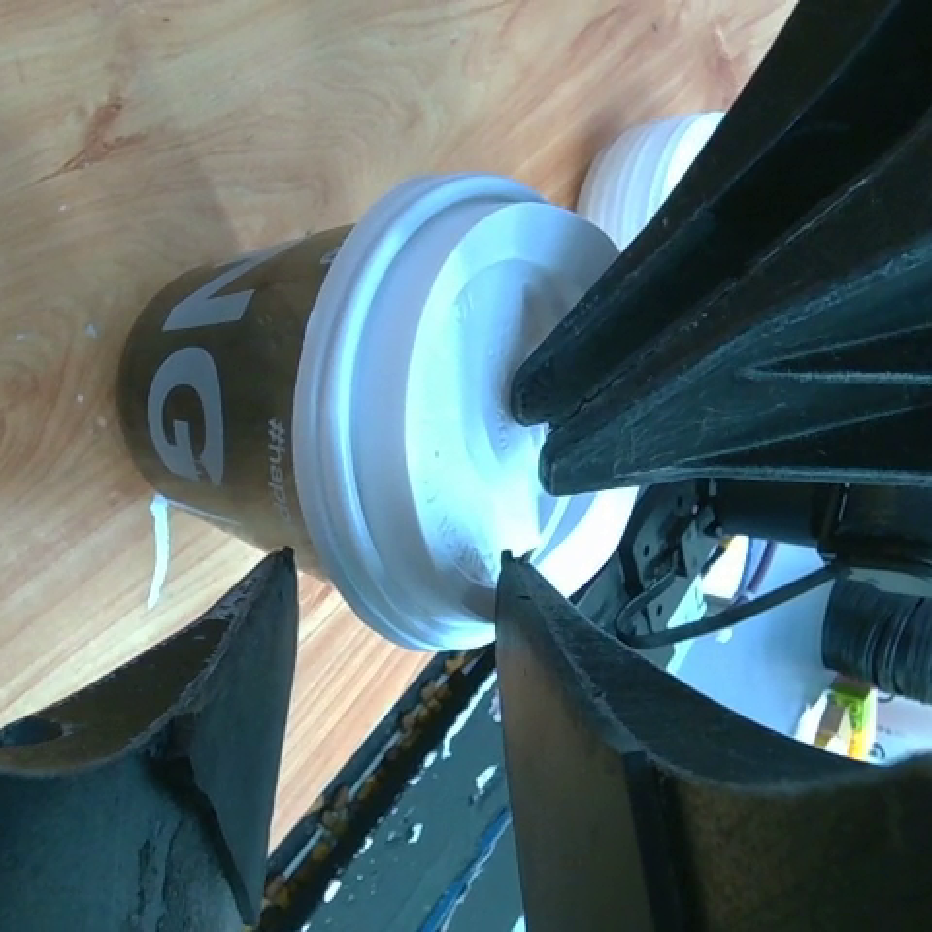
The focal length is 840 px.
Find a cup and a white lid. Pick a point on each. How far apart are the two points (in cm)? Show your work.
Cup: at (323, 358), depth ≈ 12.9 cm
White lid: at (465, 266), depth ≈ 13.7 cm
Offset in the image plane ≈ 2.8 cm
Depth offset = 13.7 - 12.9 = 0.8 cm
Total distance = √(offset in the image plane² + depth offset²) = √(2.8² + 0.8²) = 2.9 cm
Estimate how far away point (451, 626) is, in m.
0.14
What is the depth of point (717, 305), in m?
0.12
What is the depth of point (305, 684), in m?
0.26
